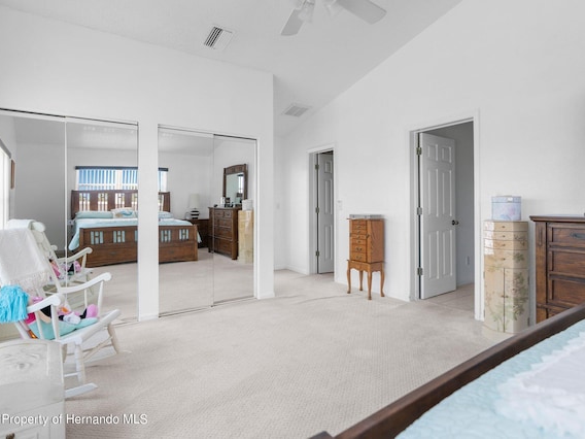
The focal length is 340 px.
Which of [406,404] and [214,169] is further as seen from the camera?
[214,169]

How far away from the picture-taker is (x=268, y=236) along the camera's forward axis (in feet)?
14.3

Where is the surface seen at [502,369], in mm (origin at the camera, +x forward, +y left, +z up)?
(809, -499, -357)

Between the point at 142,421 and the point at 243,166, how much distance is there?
299 centimetres

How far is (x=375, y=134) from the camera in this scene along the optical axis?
15.0 ft

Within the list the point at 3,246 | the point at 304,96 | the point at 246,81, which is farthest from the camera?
the point at 304,96

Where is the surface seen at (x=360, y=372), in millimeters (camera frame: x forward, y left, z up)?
(2358, -477, -1066)

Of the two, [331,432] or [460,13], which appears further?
[460,13]

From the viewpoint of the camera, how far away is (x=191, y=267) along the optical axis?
153 inches

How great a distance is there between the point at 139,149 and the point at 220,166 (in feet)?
3.03

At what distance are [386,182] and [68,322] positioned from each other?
3689mm

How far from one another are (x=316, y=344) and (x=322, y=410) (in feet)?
3.11

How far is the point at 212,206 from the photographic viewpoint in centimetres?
404

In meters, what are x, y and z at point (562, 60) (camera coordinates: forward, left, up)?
(2.91, -2.31, 1.36)

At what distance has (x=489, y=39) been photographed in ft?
11.1

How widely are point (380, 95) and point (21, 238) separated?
4.14m

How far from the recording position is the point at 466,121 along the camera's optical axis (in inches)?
144

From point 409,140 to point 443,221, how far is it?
1.19 m

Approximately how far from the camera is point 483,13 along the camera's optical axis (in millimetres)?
3408

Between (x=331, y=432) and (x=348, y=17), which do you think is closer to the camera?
(x=331, y=432)

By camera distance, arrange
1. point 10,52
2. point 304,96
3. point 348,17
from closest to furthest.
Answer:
1. point 10,52
2. point 348,17
3. point 304,96

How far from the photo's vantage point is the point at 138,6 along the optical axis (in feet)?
9.86

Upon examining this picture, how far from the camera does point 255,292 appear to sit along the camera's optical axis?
434 cm
